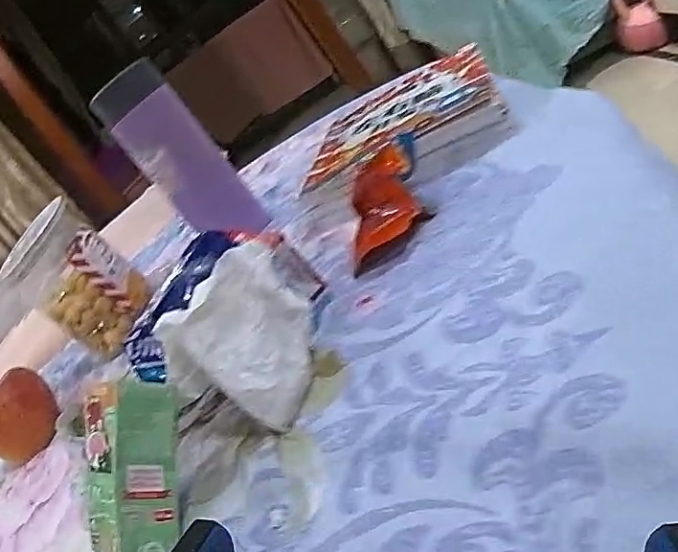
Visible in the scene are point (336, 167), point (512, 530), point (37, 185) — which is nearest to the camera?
point (512, 530)

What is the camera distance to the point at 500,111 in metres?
0.374

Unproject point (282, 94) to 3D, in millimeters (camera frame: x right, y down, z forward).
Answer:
(-391, -1193, 3753)

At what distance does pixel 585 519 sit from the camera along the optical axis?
142 mm

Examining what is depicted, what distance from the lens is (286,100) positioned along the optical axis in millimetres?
3779

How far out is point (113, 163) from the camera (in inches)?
129.60

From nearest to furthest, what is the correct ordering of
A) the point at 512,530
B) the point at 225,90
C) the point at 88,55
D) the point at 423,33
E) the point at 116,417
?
1. the point at 512,530
2. the point at 116,417
3. the point at 423,33
4. the point at 88,55
5. the point at 225,90

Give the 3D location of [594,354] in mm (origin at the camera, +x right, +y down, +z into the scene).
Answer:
(83, 24, 180)

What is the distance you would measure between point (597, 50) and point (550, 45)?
0.890ft

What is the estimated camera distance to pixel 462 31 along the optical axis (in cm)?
188.8

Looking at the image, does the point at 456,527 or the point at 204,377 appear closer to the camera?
the point at 456,527

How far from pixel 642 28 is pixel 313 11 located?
154.9cm

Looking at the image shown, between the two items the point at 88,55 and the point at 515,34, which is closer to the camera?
the point at 515,34

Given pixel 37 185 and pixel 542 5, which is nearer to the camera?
pixel 542 5

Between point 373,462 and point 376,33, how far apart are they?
2642mm

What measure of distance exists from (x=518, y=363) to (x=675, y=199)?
0.330 feet

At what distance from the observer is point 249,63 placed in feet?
11.913

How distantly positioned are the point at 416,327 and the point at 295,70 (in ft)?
12.115

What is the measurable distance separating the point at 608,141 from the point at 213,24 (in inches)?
141.27

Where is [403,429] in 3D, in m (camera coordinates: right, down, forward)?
(0.024, 0.058, 0.217)

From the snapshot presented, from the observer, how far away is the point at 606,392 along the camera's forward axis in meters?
0.164

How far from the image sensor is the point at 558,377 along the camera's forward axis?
18.3 cm

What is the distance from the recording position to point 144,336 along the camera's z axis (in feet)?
1.088
